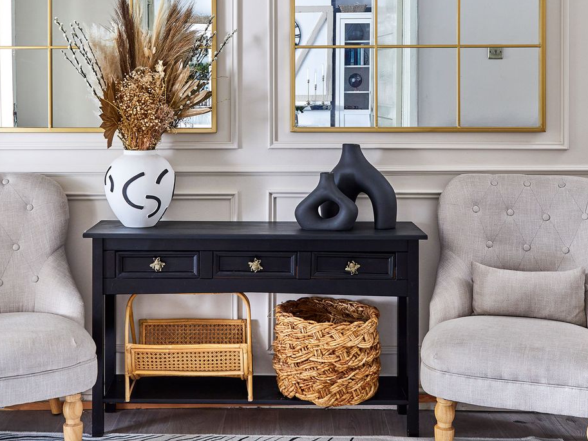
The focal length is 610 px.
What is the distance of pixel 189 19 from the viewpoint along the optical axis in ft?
7.53

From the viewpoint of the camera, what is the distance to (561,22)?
96.6 inches

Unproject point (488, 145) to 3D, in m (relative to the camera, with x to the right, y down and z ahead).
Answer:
(0.77, -0.30, 2.47)

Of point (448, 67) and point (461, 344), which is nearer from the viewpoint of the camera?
point (461, 344)

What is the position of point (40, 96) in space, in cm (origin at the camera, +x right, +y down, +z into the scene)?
(-101, -49, 238)

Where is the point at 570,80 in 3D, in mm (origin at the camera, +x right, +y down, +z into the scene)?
(1089, -553, 2465)

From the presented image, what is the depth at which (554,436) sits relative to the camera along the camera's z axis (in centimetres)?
228

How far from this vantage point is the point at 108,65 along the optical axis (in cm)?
217

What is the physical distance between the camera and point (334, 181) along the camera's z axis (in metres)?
2.23

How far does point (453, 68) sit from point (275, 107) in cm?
71

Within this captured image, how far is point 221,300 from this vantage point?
8.16 ft

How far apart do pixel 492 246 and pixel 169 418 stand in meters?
1.40

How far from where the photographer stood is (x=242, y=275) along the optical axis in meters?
2.11

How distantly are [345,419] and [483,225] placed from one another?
2.99 feet

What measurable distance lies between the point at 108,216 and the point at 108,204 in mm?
51

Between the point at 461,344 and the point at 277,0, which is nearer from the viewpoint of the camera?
the point at 461,344

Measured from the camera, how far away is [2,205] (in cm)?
222

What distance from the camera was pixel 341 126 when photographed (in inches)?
95.9

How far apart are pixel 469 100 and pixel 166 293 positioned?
1.40 metres

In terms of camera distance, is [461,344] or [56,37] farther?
[56,37]

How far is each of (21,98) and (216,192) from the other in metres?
0.86
